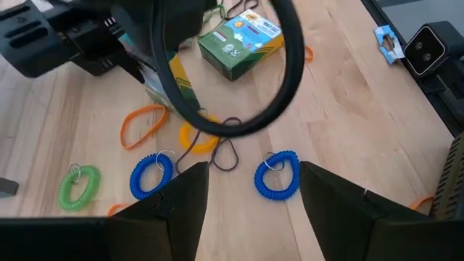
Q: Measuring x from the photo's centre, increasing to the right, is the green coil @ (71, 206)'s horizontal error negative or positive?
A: negative
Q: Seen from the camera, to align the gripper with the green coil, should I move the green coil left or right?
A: right
